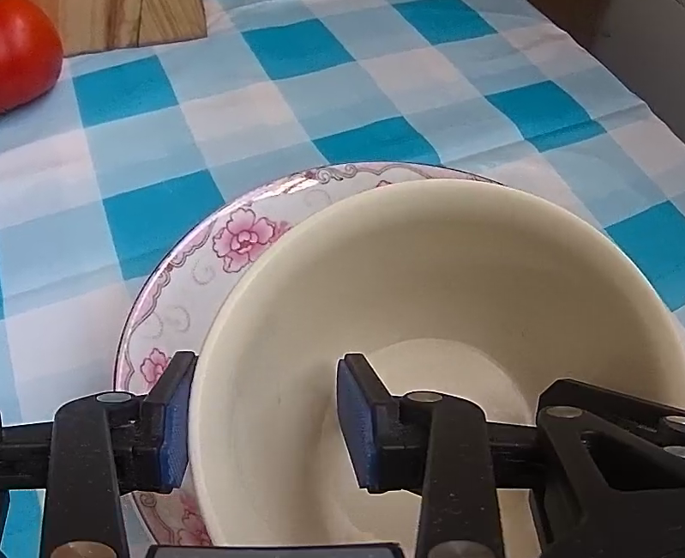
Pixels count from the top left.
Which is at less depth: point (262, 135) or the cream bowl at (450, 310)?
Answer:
The cream bowl at (450, 310).
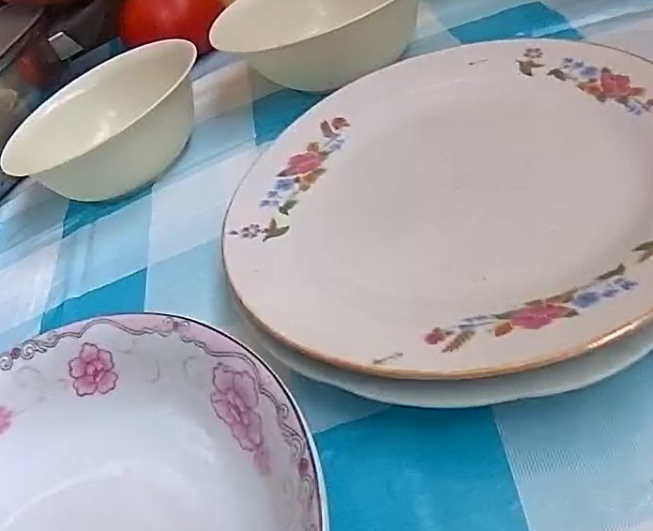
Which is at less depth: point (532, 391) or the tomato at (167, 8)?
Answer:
Point (532, 391).
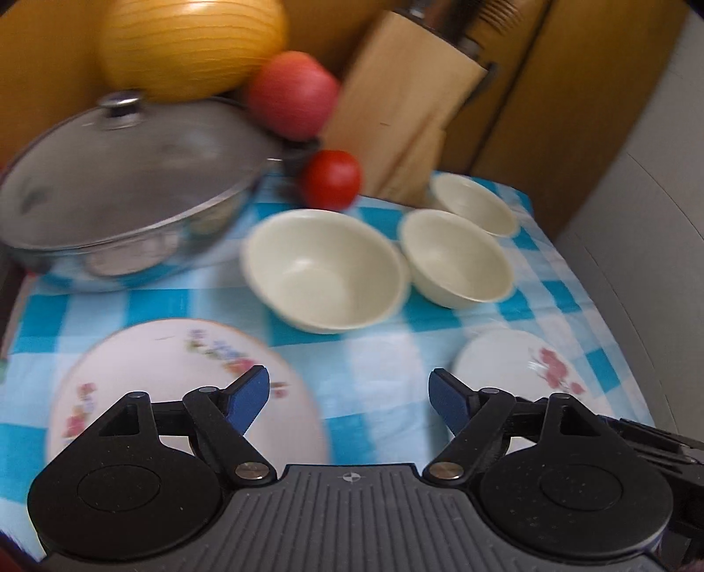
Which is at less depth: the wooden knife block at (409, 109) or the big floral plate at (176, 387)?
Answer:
The big floral plate.
